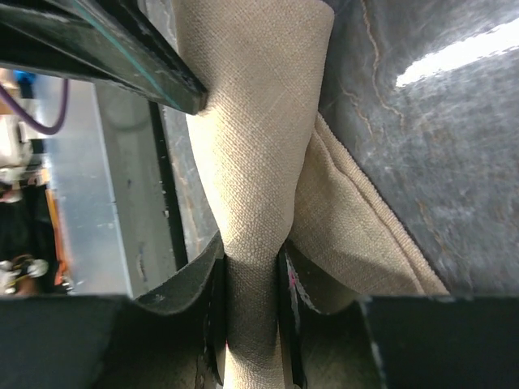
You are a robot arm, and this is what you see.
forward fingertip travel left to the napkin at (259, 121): 0.6 centimeters.
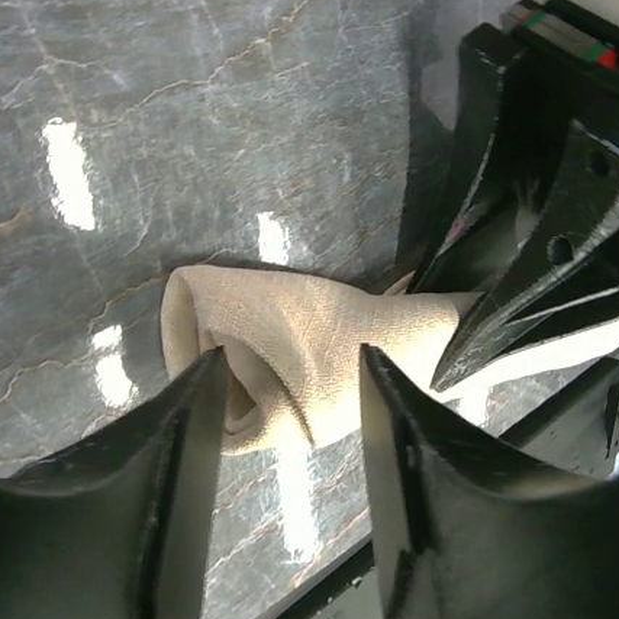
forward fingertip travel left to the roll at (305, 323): 2.2 centimeters.
